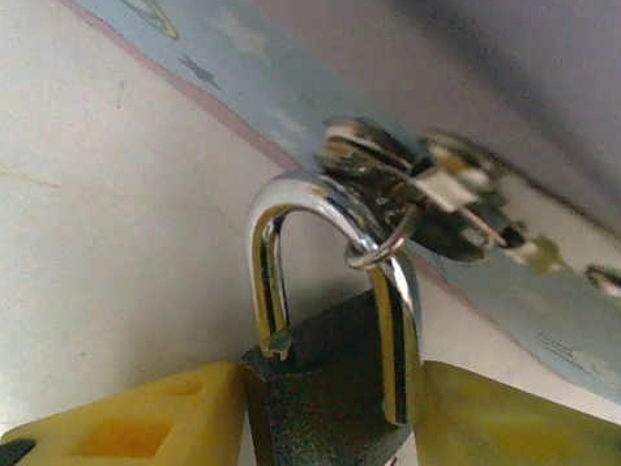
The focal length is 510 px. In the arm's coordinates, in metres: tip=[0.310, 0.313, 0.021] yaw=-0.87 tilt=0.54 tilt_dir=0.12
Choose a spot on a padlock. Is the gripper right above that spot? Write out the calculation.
Padlock: at (316, 401)
Going straight down, the gripper lands at: (327, 388)
Gap right in the image ~ -0.008 m
Gap up in the image ~ 0.005 m (as if seen from straight overhead; perspective puts the point's pixel below the landing spot)
Image right, in the arm's axes = (cos(yaw), sin(yaw)) = (cos(-0.87), sin(-0.87)) = (0.645, -0.764)
Image up, in the arm's axes = (-sin(yaw), cos(yaw)) = (0.764, 0.645)
Move = gap right * image right + gap up * image up = -0.008 * (0.645, -0.764) + 0.005 * (0.764, 0.645) = (-0.001, 0.009) m
New position = tip + move = (0.310, 0.313) + (-0.001, 0.009) = (0.309, 0.322) m
Distance to move = sqrt((-0.001)**2 + 0.009**2) = 0.009 m
Lined up (within 0.02 m)? 0.009 < 0.02, so yes
